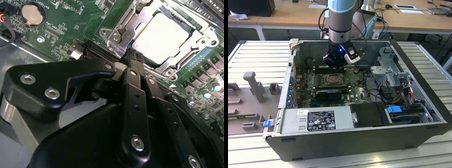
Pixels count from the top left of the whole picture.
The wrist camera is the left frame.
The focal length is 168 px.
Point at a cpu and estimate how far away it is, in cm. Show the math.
Position in the image: (160, 38)
Edges: (146, 57), (173, 20)
Apparent size = √((173 − 146)² + (57 − 20)²) = 46 px
Actual size ≈ 4.4 cm
Distance = focal length × actual size ÷ apparent size = 168 × 4.4 ÷ 46 = 16.1 cm
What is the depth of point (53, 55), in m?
0.19
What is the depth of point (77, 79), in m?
0.09
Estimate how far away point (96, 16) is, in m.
0.16
